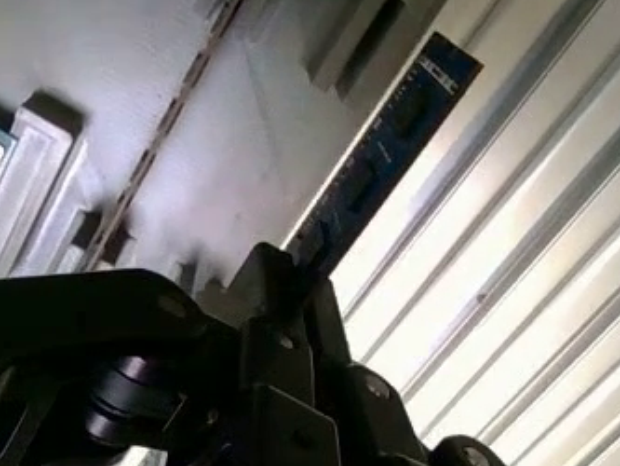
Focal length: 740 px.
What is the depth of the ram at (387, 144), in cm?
13.7
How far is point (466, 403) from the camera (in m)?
0.278
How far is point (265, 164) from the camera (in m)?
0.229
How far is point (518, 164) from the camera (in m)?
0.233
